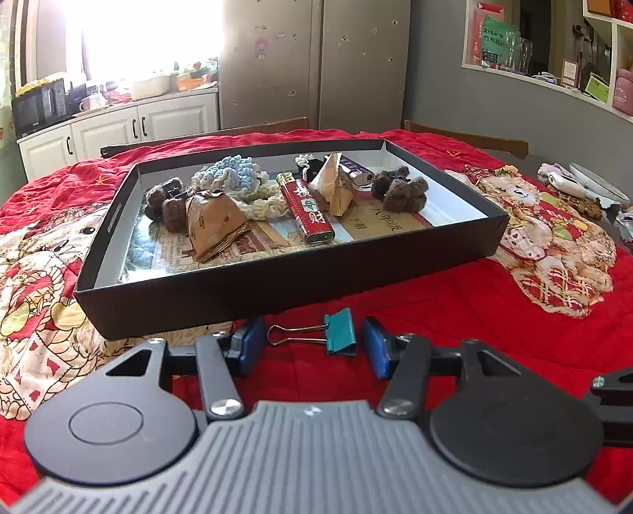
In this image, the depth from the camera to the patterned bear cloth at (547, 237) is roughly 27cm.
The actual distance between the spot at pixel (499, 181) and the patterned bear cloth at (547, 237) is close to 15cm.
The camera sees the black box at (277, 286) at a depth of 17cm.
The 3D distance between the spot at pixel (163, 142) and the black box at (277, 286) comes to 55cm.
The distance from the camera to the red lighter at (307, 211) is 23cm.
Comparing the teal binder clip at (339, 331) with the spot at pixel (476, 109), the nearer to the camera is the teal binder clip at (339, 331).
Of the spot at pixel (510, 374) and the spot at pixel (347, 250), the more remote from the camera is the spot at pixel (347, 250).
